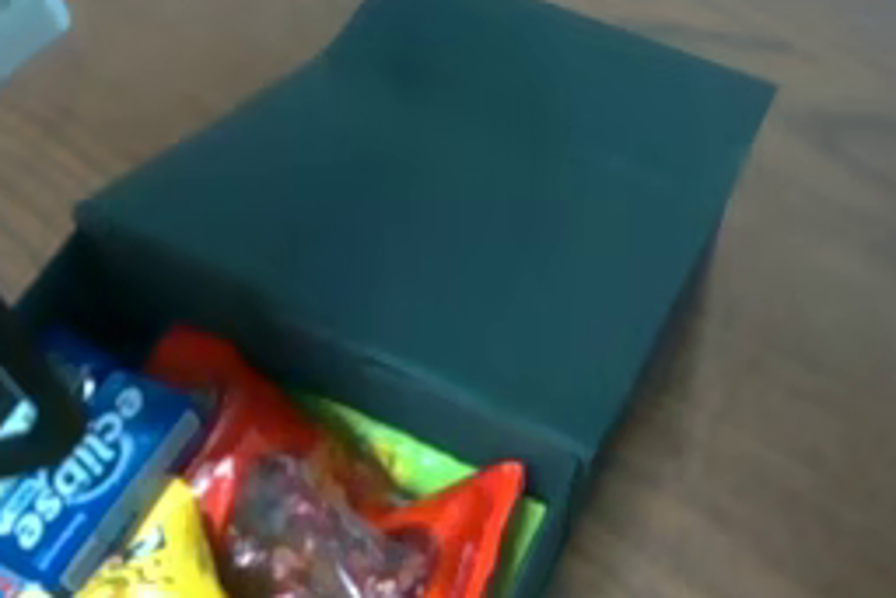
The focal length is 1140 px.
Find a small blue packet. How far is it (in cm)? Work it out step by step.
Location: (43, 536)
Endpoints: (25, 578), (129, 371)
Apparent size = sqrt((129 - 25)**2 + (578 - 371)**2) = 232 px
True size ~ 7.5 cm
Depth = focal length * true size / apparent size = 1140 * 7.5 / 232 = 36.9 cm
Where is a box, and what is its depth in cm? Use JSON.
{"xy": [432, 229], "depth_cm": 44.8}
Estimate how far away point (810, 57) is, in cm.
54.4
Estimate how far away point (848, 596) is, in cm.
41.1
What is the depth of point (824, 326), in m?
0.469
